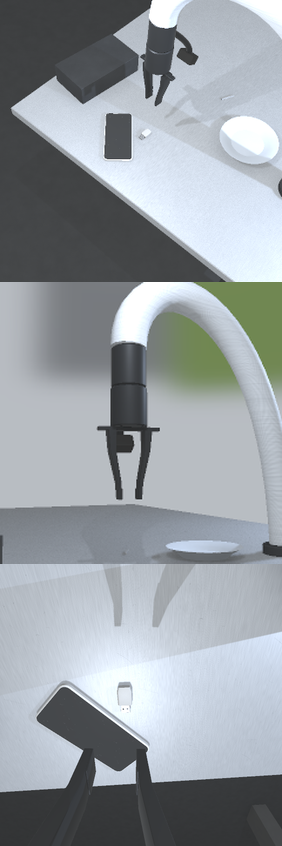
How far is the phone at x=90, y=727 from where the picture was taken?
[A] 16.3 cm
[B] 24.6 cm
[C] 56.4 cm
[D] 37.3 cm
[B] 24.6 cm
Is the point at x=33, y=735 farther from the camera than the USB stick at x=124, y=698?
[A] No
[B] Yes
[B] Yes
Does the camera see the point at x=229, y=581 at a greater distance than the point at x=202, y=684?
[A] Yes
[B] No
[B] No
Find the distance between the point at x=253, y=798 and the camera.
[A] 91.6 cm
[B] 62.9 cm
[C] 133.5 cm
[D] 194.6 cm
[D] 194.6 cm
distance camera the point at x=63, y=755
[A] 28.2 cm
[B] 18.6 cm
[A] 28.2 cm
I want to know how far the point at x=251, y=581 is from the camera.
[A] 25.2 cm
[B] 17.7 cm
[B] 17.7 cm
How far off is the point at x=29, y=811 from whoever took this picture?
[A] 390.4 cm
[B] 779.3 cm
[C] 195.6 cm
[C] 195.6 cm
